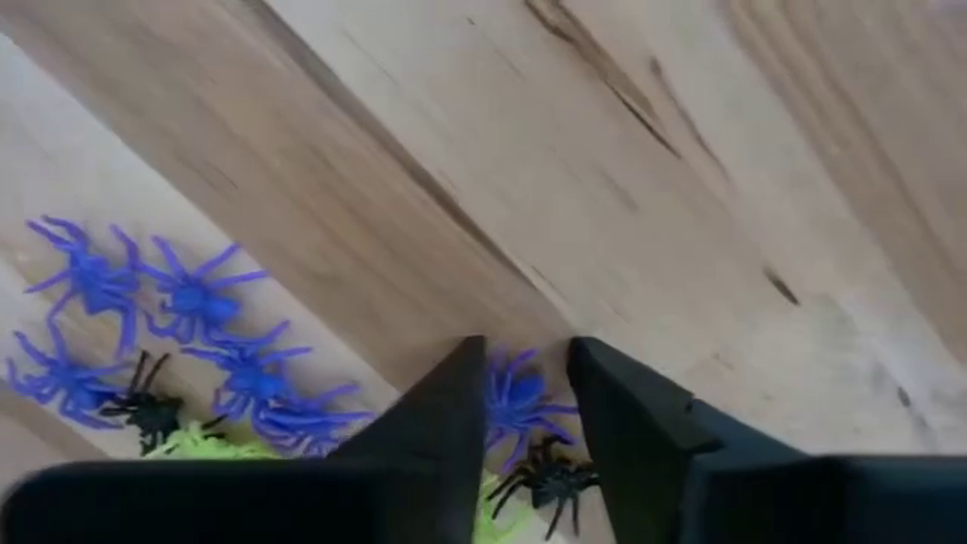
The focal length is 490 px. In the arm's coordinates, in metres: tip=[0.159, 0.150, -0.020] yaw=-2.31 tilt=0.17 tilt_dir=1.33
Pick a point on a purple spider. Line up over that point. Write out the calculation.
Purple spider: at (519, 398)
Spot straight below the gripper: (540, 354)
Gap right in the picture ≈ -0.005 m
Gap up in the picture ≈ -0.010 m
Picture right, in the arm's axes = (cos(yaw), sin(yaw)) = (cos(-2.31), sin(-2.31)) = (-0.674, -0.739)
Picture up, in the arm's axes = (-sin(yaw), cos(yaw)) = (0.739, -0.674)
Move = gap right · picture right + gap up · picture up = -0.005 · (-0.674, -0.739) + (-0.010) · (0.739, -0.674) = (-0.004, 0.010) m
Goal = tip + move = (0.159, 0.150) + (-0.004, 0.010) = (0.155, 0.160) m
Distance to move = √((-0.004)² + 0.010²) = 0.011 m
Lined up before moving (within 0.02 m)? 0.011 < 0.02, so yes
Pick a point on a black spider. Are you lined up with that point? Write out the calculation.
Black spider: at (546, 481)
Spot straight below the gripper: (540, 354)
Gap right in the picture ≈ 0.003 m
Gap up in the picture ≈ -0.033 m
Picture right, in the arm's axes = (cos(yaw), sin(yaw)) = (cos(-2.31), sin(-2.31)) = (-0.674, -0.739)
Picture up, in the arm's axes = (-sin(yaw), cos(yaw)) = (0.739, -0.674)
Move = gap right · picture right + gap up · picture up = 0.003 · (-0.674, -0.739) + (-0.033) · (0.739, -0.674) = (-0.026, 0.020) m
Goal = tip + move = (0.159, 0.150) + (-0.026, 0.020) = (0.133, 0.170) m
Distance to move = √((-0.026)² + 0.020²) = 0.033 m
Lined up (within 0.02 m)? 0.033 ≥ 0.02, so no
